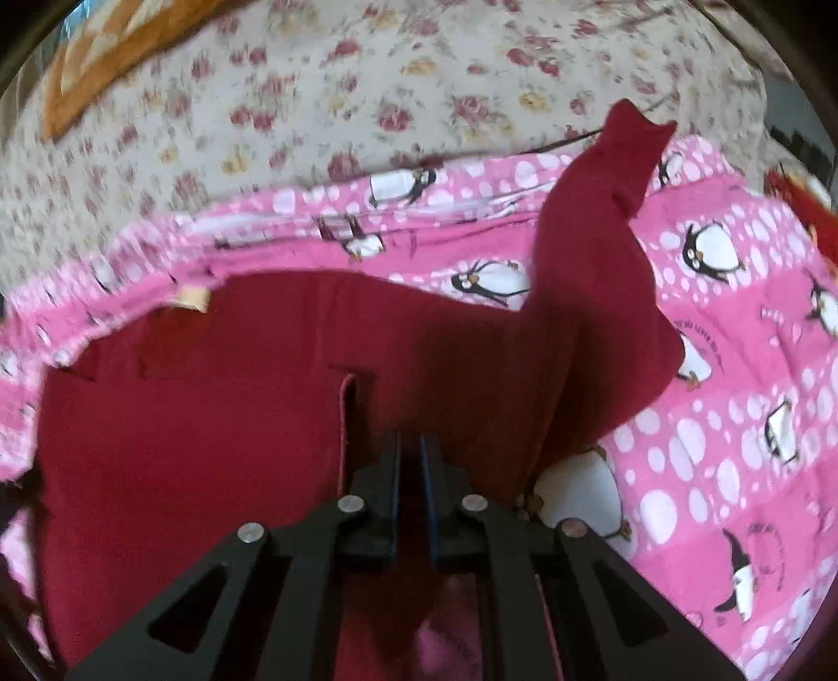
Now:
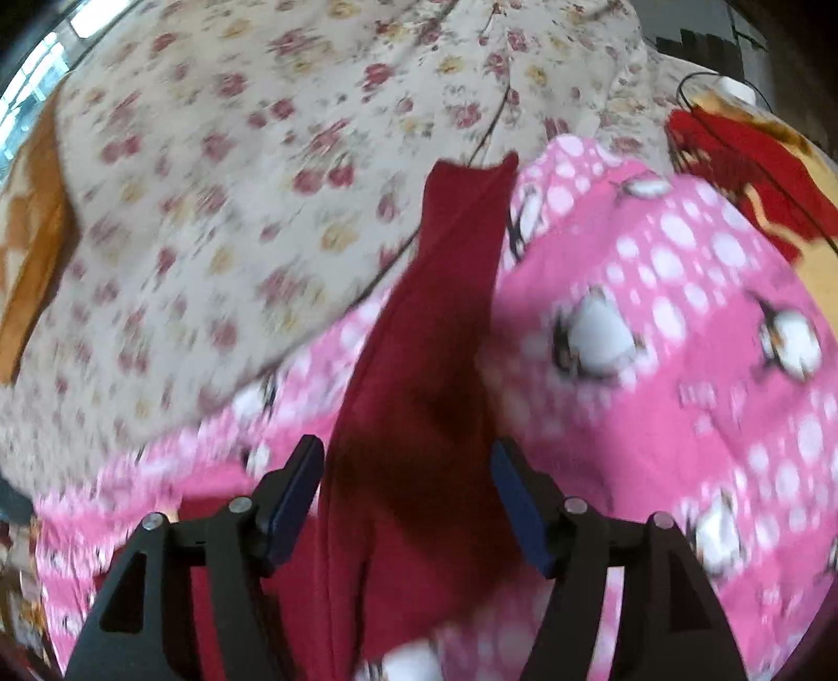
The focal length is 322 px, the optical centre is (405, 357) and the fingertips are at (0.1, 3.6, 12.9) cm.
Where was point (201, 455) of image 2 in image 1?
[295, 221]
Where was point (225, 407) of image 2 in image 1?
[358, 180]
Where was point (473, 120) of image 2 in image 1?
[650, 92]
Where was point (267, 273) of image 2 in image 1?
[464, 93]
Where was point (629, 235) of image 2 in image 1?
[739, 205]
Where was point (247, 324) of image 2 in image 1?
[426, 120]
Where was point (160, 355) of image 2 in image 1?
[295, 119]
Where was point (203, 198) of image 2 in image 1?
[413, 21]
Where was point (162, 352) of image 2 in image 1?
[300, 116]
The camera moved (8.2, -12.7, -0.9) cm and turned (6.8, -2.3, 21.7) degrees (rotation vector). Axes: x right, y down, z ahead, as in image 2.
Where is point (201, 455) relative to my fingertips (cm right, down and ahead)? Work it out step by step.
Match in image 1: (295, 221)
Lens distortion: too large to triangulate
Estimated depth ≈ 23.7 cm
Right of the camera ≈ -18.3 cm
Down from the camera ≈ 8.8 cm
Offset = (right, down, depth) − fingertips = (-18.3, 8.8, 23.7) − (0.1, 3.6, 12.9) = (-18.4, 5.2, 10.8) cm
Would the fingertips close on that exact spot? no
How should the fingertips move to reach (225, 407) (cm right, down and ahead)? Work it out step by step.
Match in image 1: (358, 180)
Lens distortion: too large to triangulate
Estimated depth ≈ 23.4 cm
Right of the camera ≈ -14.8 cm
Down from the camera ≈ 4.1 cm
Offset = (right, down, depth) − fingertips = (-14.8, 4.1, 23.4) − (0.1, 3.6, 12.9) = (-14.9, 0.5, 10.5) cm
Would the fingertips close on that exact spot? no
